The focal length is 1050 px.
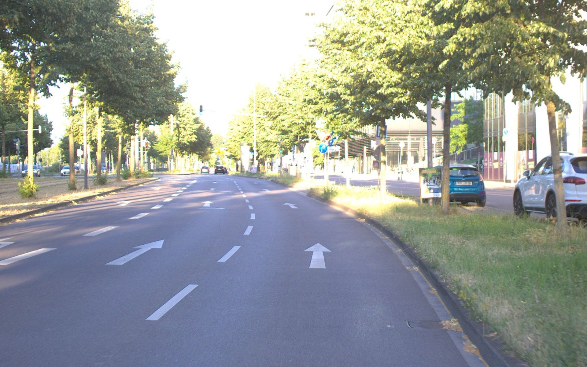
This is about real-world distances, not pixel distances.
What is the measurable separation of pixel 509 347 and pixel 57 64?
93.9 ft

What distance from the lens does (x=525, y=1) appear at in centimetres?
1549

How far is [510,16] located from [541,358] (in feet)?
29.3

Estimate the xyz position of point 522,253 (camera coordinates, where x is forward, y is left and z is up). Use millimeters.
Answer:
(15710, -3471, -1104)

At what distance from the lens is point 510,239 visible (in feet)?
59.9

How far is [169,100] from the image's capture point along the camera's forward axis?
2540 inches

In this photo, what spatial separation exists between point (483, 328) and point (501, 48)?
6.75 meters

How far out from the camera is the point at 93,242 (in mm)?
19597

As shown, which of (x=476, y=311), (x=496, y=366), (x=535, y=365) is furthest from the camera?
(x=476, y=311)

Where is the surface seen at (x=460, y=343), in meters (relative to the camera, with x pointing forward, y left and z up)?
(9.45, -1.52, -1.47)

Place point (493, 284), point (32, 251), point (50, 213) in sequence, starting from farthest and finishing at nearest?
point (50, 213), point (32, 251), point (493, 284)

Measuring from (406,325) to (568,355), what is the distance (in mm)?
3599

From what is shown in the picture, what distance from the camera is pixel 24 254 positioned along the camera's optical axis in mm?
16614

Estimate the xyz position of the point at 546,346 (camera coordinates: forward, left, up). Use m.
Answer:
(7.75, -1.89, -1.22)

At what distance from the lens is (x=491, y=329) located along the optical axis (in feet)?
30.4

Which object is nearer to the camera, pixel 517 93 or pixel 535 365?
pixel 535 365

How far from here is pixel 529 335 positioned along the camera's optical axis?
8.42 meters

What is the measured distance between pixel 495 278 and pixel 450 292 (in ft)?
2.38

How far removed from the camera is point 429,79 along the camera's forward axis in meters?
24.5

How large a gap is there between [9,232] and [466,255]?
1052 cm

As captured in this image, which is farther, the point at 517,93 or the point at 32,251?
the point at 32,251

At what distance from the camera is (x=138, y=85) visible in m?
45.0

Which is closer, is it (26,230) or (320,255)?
(320,255)
